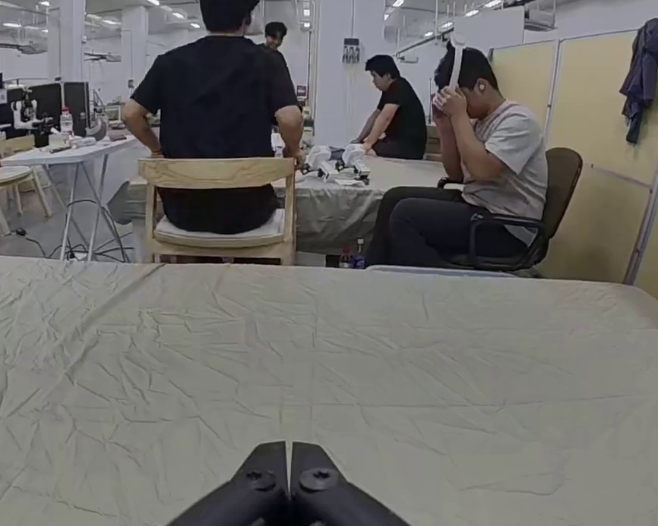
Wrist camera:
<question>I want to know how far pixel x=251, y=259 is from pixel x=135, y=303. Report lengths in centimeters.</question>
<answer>approximately 73.5 cm</answer>
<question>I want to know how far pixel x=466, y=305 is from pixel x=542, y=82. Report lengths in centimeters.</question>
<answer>approximately 200.9 cm</answer>
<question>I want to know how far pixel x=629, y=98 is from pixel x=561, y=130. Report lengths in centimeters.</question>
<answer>approximately 66.5 cm</answer>
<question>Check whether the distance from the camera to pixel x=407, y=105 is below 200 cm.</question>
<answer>no</answer>
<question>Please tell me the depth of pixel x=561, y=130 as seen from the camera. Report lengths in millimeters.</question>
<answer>approximately 2070 mm</answer>
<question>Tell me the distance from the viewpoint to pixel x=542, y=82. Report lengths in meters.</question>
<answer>approximately 2.241 m</answer>
